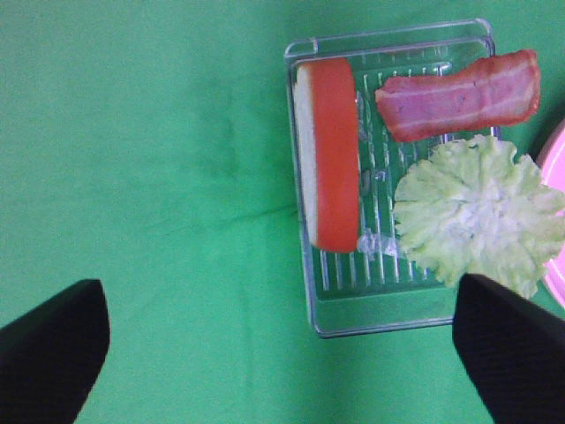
[request] If pixel rows were numbered from the bottom of the photo upward, which of the lettuce leaf or the pink-red meat strip would sit on a lower-numbered row?
[reply] the lettuce leaf
[request] If you crop this photo from the bottom edge upward, is the lettuce leaf the last of the two to be cut away, compared with the pink-red meat strip?
[reply] no
[request] Is it true that the pink-red meat strip is anywhere but the left half of the image?
[reply] yes
